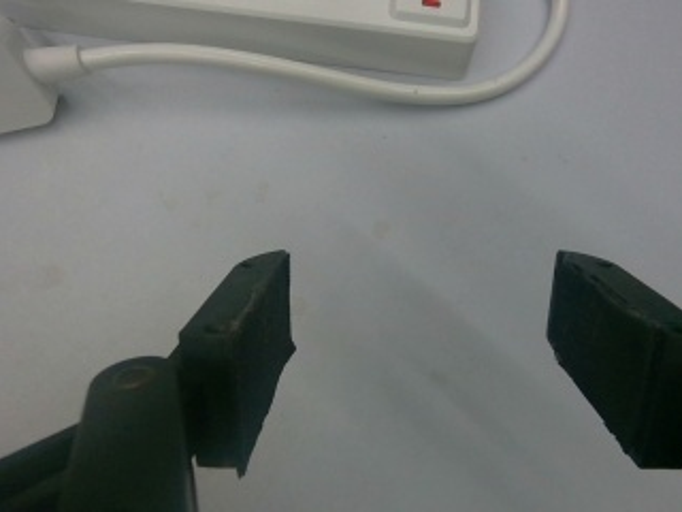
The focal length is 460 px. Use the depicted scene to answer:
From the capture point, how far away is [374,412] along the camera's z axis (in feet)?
0.53

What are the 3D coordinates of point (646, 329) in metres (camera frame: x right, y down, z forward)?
(0.046, 0.011, 0.066)

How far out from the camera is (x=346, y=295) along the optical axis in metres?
0.17

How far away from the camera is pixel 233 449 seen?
7.2cm

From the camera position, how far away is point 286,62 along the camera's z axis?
0.559ft

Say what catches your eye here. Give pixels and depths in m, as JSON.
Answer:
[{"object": "strip", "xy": [280, 26], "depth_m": 0.171}]

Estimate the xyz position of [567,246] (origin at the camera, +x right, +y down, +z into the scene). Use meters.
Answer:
(0.087, -0.004, 0.171)

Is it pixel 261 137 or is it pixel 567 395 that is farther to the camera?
pixel 261 137

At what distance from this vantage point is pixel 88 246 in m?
0.18

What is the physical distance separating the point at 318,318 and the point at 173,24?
123 millimetres

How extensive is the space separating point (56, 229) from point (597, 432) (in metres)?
0.21

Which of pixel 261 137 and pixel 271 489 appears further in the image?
pixel 261 137

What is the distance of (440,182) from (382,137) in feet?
0.10

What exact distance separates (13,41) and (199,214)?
81mm

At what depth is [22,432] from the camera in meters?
0.17

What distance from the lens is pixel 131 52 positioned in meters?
0.17

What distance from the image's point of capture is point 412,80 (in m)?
0.19
